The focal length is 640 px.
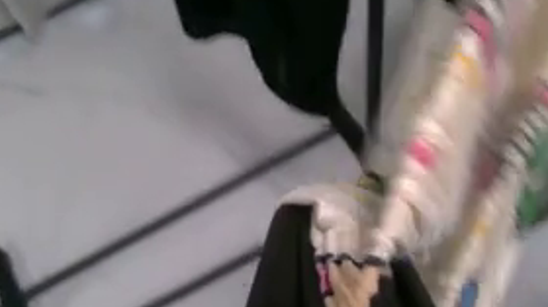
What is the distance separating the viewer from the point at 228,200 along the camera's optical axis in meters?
1.23

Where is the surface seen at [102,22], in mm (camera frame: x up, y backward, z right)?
(305, -1546, -403)

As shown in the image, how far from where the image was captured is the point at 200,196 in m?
1.23

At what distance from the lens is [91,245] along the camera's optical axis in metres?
1.19

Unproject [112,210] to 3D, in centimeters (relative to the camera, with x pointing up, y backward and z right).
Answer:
(-11.2, -123.4, -31.3)

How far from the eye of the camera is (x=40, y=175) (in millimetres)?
1299

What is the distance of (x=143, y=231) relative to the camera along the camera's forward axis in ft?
3.92

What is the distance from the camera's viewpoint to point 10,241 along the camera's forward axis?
1.21m

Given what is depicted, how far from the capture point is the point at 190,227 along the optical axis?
1.20 metres

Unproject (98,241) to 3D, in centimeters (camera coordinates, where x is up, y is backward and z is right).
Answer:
(-16.8, -119.5, -33.1)

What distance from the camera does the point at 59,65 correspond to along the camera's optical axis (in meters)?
1.47

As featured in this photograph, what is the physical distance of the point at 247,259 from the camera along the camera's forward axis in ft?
3.74
